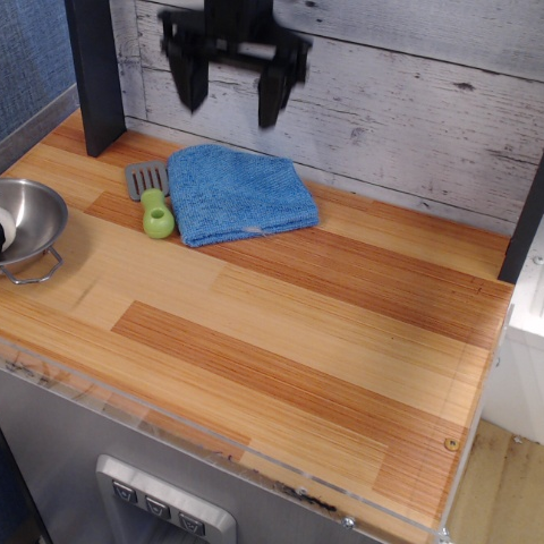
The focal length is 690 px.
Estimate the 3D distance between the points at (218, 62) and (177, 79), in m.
0.03
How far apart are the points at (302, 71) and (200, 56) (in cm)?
6.9
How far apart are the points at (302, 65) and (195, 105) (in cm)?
8.7
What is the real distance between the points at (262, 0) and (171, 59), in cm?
6.8
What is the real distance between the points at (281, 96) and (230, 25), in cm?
5.5
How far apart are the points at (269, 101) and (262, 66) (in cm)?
2.2
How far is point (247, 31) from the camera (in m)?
0.41
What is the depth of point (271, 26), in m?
0.43
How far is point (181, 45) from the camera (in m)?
0.44
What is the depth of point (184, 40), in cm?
44.2
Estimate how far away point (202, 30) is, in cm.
42.7
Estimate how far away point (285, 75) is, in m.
0.43
